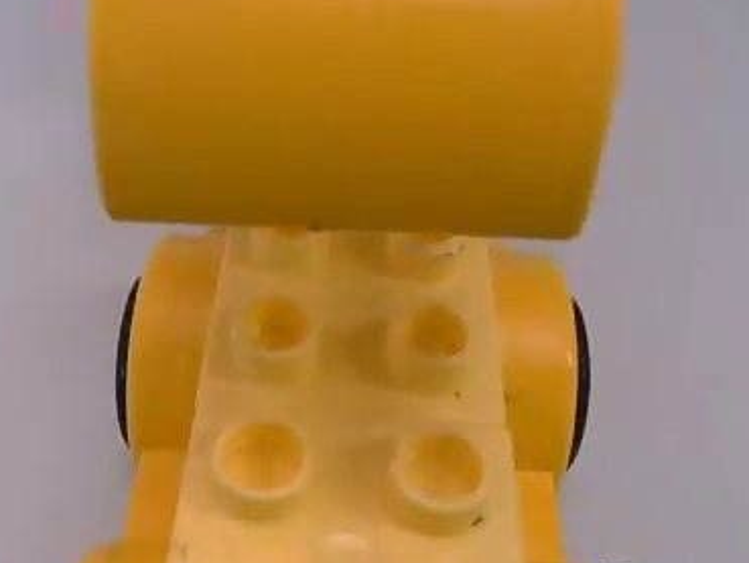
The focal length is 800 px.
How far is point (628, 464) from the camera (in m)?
0.122
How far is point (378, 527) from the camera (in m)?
0.068
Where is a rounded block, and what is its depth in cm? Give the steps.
Position in the image: (358, 41)
Edge pixels: (90, 37), (620, 37)
Apparent size = 620 - 90 = 530 px
Physical size: about 3.6 cm
Distance = focal length * physical size / apparent size = 800 * 3.6 / 530 = 5.4 cm
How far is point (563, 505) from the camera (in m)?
0.117
